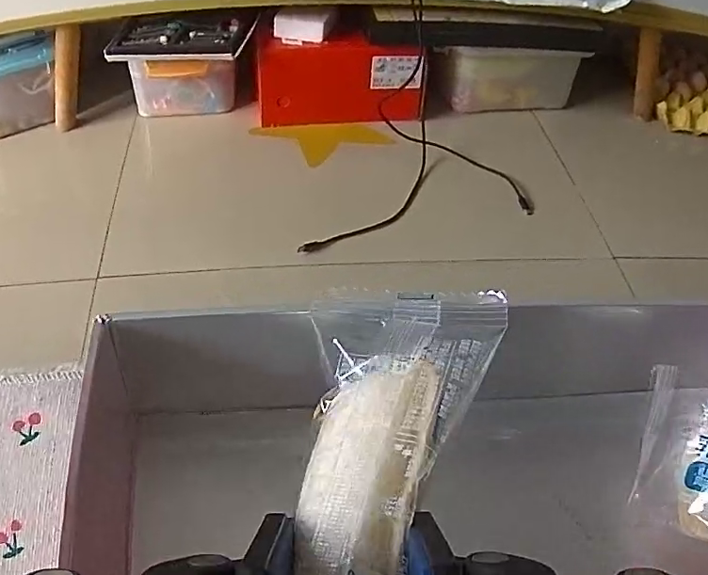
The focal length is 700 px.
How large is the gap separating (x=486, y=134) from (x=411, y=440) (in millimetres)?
871

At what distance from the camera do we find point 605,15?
86.0 cm

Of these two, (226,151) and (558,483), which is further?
(226,151)

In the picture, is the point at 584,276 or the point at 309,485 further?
the point at 584,276

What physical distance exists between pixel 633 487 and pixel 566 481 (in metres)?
0.02

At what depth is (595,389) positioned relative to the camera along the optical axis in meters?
0.23

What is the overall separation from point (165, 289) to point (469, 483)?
1.873 ft

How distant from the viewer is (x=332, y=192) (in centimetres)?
85.1

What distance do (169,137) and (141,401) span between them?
0.79m

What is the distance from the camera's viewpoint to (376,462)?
0.483ft

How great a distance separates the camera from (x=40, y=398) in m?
0.22

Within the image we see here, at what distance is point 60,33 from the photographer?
83.1 centimetres

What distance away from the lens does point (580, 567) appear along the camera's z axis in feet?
0.62

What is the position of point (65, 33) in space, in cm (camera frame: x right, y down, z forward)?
(-37.7, -34.5, 83.2)

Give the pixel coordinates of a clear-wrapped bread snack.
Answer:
[377,452]

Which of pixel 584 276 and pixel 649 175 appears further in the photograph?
pixel 649 175

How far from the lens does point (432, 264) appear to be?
769mm

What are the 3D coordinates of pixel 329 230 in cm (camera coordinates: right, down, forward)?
(-2.7, -6.6, 80.2)
